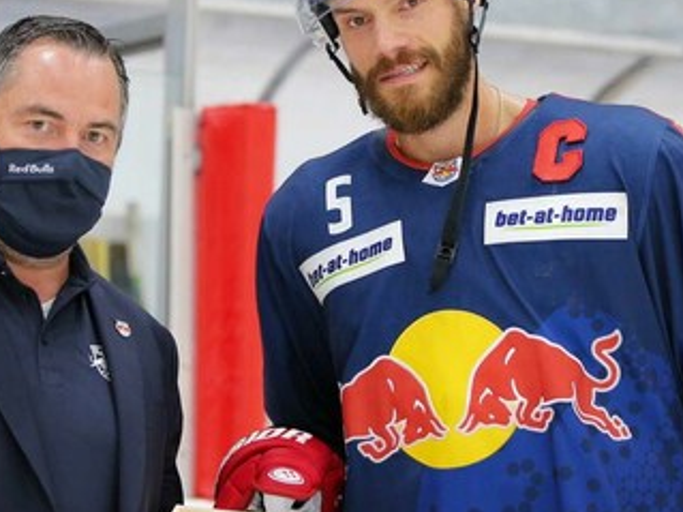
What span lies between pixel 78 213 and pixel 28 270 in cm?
10

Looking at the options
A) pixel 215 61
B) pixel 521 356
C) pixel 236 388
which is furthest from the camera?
pixel 215 61

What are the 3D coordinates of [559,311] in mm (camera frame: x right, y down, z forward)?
(229, 58, 2038)

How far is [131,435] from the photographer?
2020 millimetres

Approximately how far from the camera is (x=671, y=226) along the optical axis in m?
2.03

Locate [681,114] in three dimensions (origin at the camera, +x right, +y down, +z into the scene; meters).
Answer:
(1.06, -0.44, 6.03)

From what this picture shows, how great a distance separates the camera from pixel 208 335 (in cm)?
411

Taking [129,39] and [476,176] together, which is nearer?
[476,176]

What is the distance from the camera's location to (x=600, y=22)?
7892mm

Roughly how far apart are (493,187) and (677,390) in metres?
0.29

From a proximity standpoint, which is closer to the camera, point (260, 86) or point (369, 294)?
point (369, 294)

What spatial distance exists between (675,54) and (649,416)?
393 cm

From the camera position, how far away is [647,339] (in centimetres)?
203

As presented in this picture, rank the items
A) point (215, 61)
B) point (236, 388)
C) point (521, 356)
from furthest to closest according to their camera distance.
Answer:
point (215, 61) → point (236, 388) → point (521, 356)

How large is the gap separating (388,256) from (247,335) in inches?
78.7

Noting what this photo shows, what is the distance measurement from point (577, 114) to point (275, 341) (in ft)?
1.49

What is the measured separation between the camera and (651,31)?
803 cm

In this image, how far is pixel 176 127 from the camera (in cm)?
415

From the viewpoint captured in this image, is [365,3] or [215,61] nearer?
[365,3]

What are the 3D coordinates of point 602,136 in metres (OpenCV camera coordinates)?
(0.28, -0.13, 2.07)

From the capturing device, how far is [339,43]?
7.32 feet

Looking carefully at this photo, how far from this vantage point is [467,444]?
2048mm

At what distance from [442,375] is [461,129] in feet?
0.89
